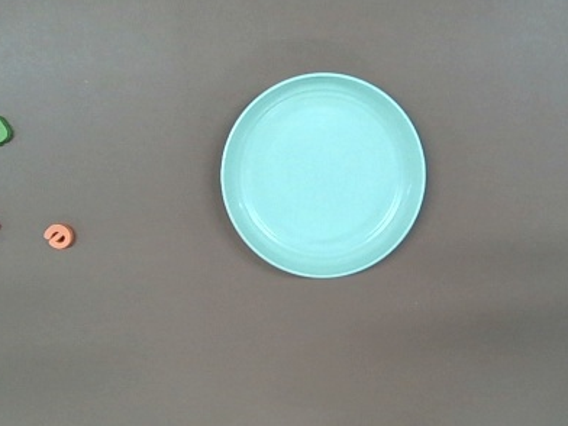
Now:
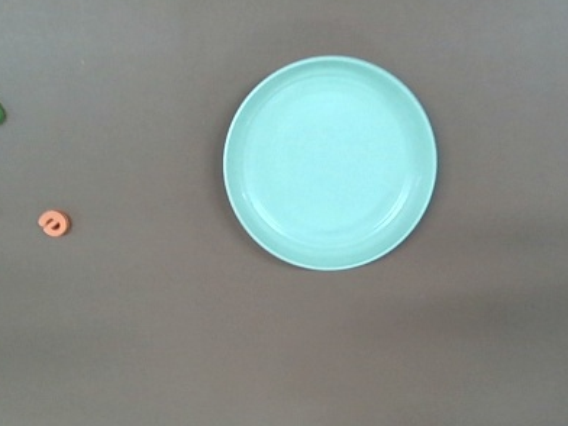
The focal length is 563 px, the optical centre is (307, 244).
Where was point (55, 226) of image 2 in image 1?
[60, 239]
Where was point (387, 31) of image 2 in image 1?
[375, 48]
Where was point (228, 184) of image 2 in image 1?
[225, 196]
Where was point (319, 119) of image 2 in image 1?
[312, 132]
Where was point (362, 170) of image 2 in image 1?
[355, 180]
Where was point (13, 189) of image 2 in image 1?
[20, 203]
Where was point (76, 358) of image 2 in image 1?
[80, 368]
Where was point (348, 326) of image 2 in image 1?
[344, 333]
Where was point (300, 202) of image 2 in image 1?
[295, 212]
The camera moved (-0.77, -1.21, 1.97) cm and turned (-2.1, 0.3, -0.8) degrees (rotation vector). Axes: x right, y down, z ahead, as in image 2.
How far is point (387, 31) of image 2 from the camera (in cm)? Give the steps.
Match in image 1: (375, 48)
Lens distortion: small
Corrected for the turn = (375, 48) rotated by (2.1, -0.3, 0.8) degrees = (376, 26)
Parallax in x = 376 − 387 = -11 px
Pixels from centre = 376 − 307 = 69 px
Depth = (focal length × move right − pixels from centre × move ahead) / parallax = (563 × (-0.77) − 69 × 1.97) / (-11) = (-433.51 − 135.93) / (-11) = -569.44 / (-11) = 51.8 cm
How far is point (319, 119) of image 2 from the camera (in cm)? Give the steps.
Match in image 1: (312, 132)
Lens distortion: small
Corrected for the turn = (312, 132) rotated by (2.1, -0.3, 0.8) degrees = (311, 110)
Parallax in y = 110 − 119 = -9 px, too small to triangulate
Depth ≈ 52.5 cm
